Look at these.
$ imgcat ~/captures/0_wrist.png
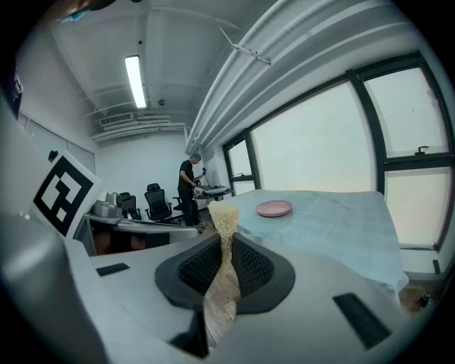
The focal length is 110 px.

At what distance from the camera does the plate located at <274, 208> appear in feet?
Around 2.3 ft.
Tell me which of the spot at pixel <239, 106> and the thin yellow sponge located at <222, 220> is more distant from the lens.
It would be the spot at pixel <239, 106>.
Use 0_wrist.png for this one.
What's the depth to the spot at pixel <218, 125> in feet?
The camera is 6.6 ft from the spot at pixel <218, 125>.
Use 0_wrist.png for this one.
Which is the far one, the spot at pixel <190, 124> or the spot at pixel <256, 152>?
the spot at pixel <190, 124>
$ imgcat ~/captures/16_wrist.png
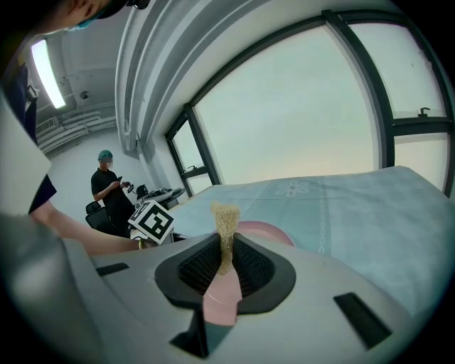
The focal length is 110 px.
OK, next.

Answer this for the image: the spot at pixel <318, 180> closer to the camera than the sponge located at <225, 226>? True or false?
false
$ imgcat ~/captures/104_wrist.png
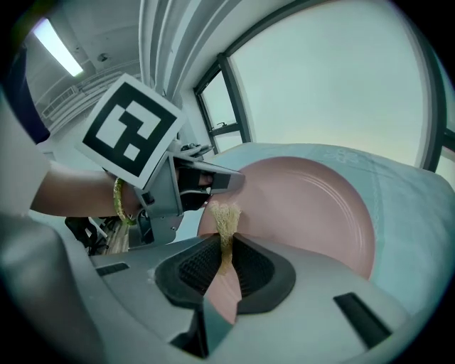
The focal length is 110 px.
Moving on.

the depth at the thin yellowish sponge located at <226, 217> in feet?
The depth is 0.3 ft.
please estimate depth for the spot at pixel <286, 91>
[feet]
I'd say 2.2 ft.
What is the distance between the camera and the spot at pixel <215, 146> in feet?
Looks like 6.7 ft.
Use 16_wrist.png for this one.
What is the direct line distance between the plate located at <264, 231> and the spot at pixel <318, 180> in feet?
It comes to 1.3 ft.
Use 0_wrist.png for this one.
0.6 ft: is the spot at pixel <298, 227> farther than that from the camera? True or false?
true
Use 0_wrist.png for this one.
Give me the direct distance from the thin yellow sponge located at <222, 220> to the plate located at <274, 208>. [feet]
About 2.3 ft, straight-line.
